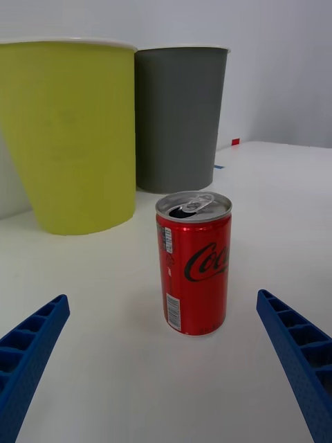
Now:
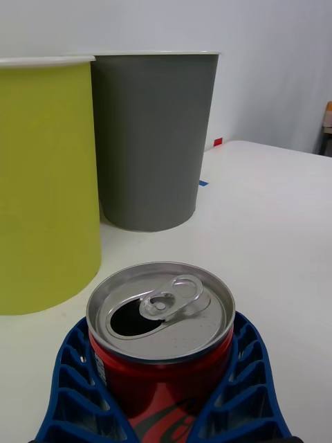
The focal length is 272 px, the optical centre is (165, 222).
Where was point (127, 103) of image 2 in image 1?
[158, 86]
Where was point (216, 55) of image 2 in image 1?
[225, 50]
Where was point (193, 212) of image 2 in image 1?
[210, 183]
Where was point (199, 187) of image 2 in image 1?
[216, 170]
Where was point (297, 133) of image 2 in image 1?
[314, 141]
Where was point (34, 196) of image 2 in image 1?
[96, 136]
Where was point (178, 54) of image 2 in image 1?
[195, 48]
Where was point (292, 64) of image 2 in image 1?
[304, 77]
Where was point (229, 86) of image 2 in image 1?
[244, 93]
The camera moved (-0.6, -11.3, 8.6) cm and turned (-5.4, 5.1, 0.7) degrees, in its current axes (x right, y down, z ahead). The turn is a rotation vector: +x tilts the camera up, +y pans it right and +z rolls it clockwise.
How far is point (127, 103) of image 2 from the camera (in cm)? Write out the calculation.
Same point in image 1: (158, 86)
Lens distortion: small
With the camera's turn undone = (158, 86) rotated by (5.4, -5.1, -0.7) degrees = (131, 51)
Disparity in y = 51 - 103 = -52 px
Pixels from centre = 51 - 222 = -171 px
Depth = (focal length * move down - pixels from centre * move ahead) / disparity = (272 * (-11.3) - (-171) * 8.6) / (-52) = (-3073.6 - (-1470.6)) / (-52) = -1603 / (-52) = 30.8 cm
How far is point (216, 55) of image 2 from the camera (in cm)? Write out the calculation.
Same point in image 1: (225, 50)
Lens distortion: small
With the camera's turn undone = (225, 50) rotated by (5.4, -5.1, -0.7) degrees = (201, 14)
Disparity in y = 14 - 55 = -41 px
Pixels from centre = 14 - 222 = -208 px
Depth = (focal length * move down - pixels from centre * move ahead) / disparity = (272 * (-11.3) - (-208) * 8.6) / (-41) = (-3073.6 - (-1788.8)) / (-41) = -1284.8 / (-41) = 31.3 cm
